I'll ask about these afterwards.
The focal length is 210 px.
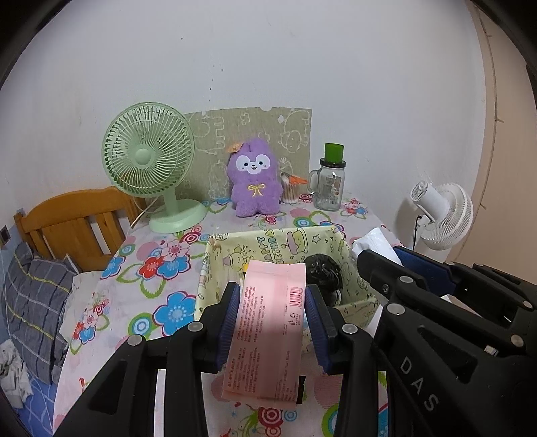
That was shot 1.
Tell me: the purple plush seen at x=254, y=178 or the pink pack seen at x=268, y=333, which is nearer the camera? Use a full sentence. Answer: In the depth comparison of the purple plush seen at x=254, y=178 and the pink pack seen at x=268, y=333, the closer one is the pink pack.
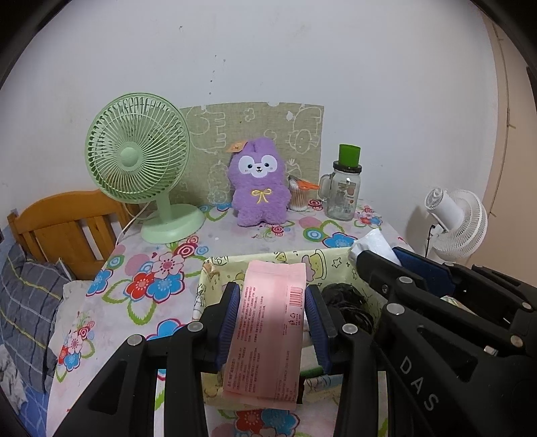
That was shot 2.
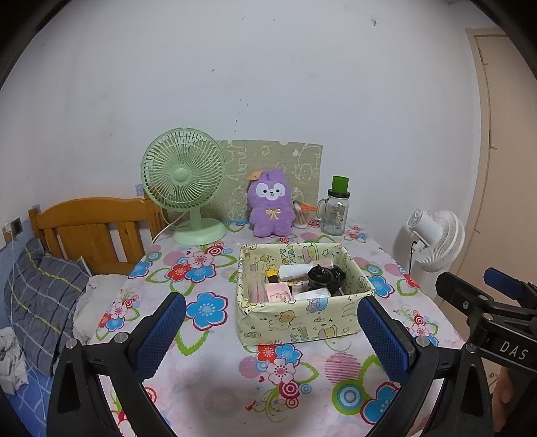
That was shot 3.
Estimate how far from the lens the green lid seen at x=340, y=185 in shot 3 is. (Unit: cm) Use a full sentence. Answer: In camera coordinates, the green lid seen at x=340, y=185 in shot 3 has a depth of 59.5 centimeters.
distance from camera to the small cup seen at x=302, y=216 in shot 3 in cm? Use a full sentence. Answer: The camera's distance to the small cup seen at x=302, y=216 in shot 3 comes out to 68.3 centimeters.
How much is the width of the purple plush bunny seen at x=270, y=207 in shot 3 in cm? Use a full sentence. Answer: The width of the purple plush bunny seen at x=270, y=207 in shot 3 is 13.8 centimeters.
